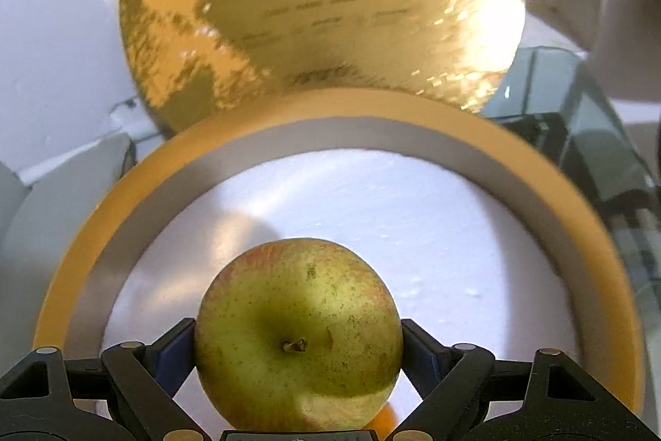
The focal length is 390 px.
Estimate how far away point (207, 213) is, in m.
0.30
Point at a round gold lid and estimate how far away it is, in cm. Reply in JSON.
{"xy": [240, 4], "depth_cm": 26.9}
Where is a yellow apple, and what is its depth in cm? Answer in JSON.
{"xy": [300, 343], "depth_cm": 10.3}
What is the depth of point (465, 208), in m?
0.26
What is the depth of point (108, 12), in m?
0.30
